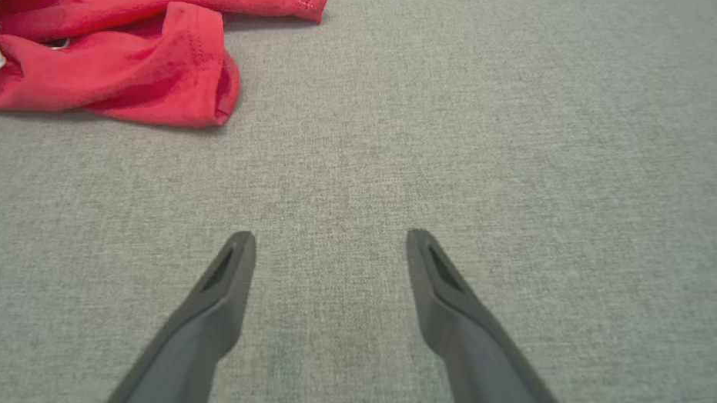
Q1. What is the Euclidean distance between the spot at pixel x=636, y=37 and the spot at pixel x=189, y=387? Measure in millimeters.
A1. I get 287 millimeters.

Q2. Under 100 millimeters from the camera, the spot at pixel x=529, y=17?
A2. no

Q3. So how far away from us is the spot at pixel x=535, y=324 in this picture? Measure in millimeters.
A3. That's 136 millimeters.

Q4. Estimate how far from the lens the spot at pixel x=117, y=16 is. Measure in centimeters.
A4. Somewhere near 22.6 centimeters.

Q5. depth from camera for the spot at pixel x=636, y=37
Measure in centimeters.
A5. Close to 23.5 centimeters.

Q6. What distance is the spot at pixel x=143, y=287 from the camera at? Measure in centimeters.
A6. The spot at pixel x=143, y=287 sits about 13.9 centimeters away.

